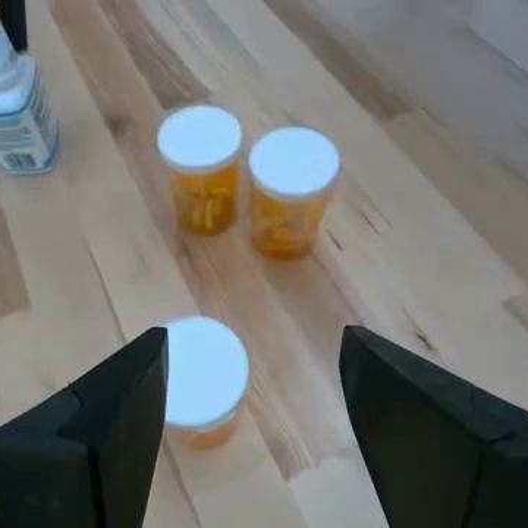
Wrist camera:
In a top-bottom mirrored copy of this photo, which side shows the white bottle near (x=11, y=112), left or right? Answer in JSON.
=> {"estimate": "left"}
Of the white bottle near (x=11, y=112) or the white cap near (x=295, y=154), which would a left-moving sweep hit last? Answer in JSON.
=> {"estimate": "the white bottle"}
